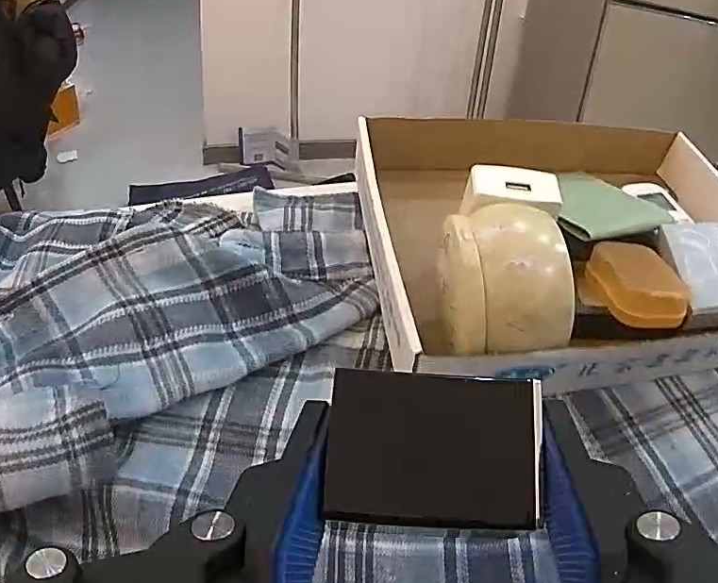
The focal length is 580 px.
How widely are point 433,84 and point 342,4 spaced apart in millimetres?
379

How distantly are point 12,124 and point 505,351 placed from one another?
128.1cm

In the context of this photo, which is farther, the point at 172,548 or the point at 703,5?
the point at 703,5

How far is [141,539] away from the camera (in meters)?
0.187

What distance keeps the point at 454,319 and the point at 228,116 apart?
160.3 centimetres

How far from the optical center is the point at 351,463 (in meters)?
0.104

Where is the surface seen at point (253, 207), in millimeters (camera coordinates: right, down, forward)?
(-65, -50, 345)

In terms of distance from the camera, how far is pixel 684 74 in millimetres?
1187

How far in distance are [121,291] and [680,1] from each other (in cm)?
132.6

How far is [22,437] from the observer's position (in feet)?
0.581

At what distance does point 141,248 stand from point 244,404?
91 mm

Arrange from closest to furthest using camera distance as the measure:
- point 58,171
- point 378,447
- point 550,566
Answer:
point 378,447 < point 550,566 < point 58,171

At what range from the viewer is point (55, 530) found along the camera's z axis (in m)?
0.191

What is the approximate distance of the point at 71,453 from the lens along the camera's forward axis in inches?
7.19

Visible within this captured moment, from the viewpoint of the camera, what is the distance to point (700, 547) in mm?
64

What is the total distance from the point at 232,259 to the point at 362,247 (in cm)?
7.7

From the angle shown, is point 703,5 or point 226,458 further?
point 703,5

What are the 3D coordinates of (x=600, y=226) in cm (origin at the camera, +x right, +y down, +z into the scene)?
(13.2, -3.5, 29.6)

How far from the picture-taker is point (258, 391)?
25.3 cm

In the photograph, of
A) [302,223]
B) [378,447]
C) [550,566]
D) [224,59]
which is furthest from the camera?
[224,59]

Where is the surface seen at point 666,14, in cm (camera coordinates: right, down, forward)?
(68.7, -63.4, 107.7)

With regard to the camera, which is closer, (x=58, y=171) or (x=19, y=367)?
(x=19, y=367)

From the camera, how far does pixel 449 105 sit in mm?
1714
